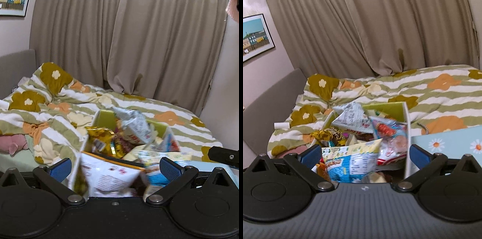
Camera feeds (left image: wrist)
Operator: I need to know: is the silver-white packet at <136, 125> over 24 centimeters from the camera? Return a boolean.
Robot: True
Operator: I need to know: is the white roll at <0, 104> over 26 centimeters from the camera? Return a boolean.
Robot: True
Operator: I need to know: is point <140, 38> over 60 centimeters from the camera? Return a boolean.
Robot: True
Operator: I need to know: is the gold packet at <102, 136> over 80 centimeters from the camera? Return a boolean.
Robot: False
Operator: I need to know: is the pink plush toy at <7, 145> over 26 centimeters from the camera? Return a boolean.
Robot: True
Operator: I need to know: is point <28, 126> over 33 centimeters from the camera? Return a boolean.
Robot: True
